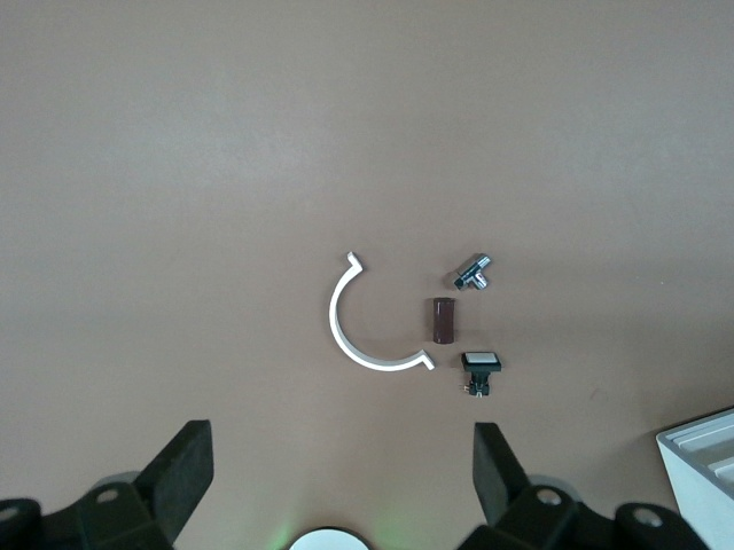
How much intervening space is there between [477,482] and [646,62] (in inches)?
24.76

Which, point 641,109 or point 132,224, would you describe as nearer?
point 641,109

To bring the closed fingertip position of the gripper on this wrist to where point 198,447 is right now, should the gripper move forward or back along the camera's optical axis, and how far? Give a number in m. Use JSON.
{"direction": "back", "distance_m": 0.025}

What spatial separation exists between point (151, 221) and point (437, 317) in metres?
0.42

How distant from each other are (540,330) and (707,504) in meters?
0.30

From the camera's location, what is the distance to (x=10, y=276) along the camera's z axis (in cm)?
64.4

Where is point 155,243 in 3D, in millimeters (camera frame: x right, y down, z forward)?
(-306, -52, 629)

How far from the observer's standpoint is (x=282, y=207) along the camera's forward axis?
61.4cm

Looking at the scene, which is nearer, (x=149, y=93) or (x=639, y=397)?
(x=149, y=93)

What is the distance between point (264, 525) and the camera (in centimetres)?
71.0

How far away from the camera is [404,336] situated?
0.64m

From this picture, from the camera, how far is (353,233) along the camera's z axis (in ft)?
2.02

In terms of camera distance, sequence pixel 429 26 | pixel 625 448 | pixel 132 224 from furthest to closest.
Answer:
pixel 625 448 → pixel 132 224 → pixel 429 26

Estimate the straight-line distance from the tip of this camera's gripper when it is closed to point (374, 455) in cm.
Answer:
55.6

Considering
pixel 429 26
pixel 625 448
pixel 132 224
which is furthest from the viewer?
pixel 625 448

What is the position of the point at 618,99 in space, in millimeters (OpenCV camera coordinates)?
(323, -236, 573)

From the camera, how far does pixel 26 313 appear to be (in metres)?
0.65

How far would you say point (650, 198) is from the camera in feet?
1.96

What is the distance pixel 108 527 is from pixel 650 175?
68.5cm

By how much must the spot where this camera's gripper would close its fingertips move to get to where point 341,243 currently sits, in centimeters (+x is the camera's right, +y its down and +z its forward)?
(-3.1, -11.3, 45.6)

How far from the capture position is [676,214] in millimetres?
599

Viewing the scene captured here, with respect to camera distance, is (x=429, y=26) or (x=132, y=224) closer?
(x=429, y=26)

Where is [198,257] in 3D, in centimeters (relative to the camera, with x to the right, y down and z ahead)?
(-24.4, -3.2, 63.1)

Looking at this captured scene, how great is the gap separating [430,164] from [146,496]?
546 mm

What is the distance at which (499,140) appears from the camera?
58.8 cm

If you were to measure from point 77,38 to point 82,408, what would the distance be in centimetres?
53.1

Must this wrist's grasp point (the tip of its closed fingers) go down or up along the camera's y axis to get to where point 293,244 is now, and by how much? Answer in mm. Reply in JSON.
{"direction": "up", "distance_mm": 112}
